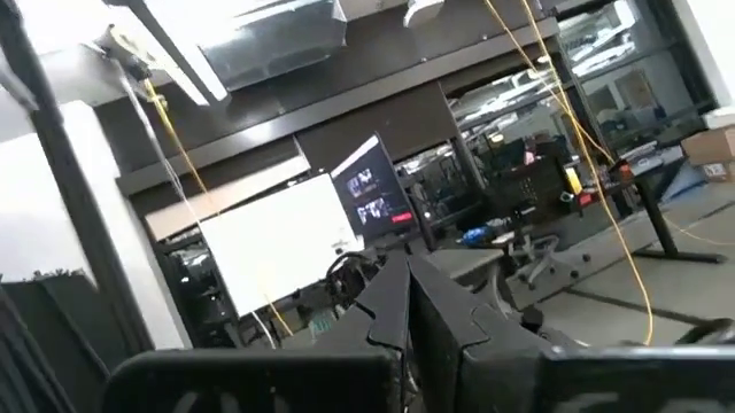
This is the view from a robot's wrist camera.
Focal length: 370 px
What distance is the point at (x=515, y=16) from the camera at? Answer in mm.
4038
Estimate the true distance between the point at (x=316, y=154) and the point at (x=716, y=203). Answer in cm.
392.3
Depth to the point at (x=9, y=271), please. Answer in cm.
245.6
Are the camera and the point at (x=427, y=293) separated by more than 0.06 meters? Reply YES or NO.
YES
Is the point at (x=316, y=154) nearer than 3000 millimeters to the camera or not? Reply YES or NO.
NO
